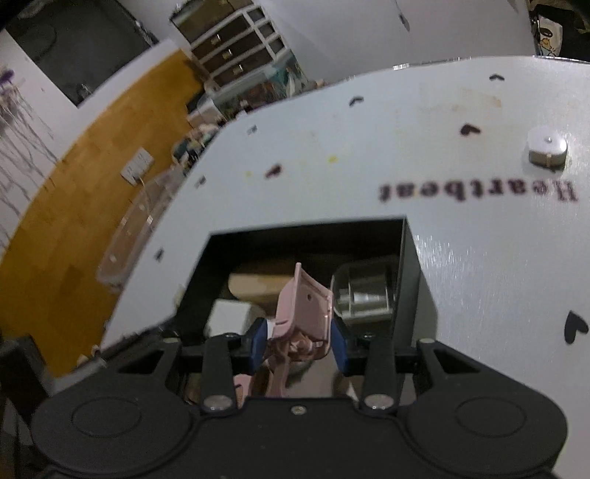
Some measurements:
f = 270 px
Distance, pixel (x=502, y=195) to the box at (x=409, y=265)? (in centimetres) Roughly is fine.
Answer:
14 centimetres
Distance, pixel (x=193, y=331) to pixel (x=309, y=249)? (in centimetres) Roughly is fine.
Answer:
14 centimetres
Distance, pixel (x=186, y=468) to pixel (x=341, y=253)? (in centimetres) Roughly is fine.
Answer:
21 centimetres
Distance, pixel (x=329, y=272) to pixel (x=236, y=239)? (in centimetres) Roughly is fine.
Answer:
10 centimetres
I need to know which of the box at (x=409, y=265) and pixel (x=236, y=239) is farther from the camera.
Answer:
pixel (x=236, y=239)
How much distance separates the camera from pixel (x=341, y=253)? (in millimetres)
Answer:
236 millimetres
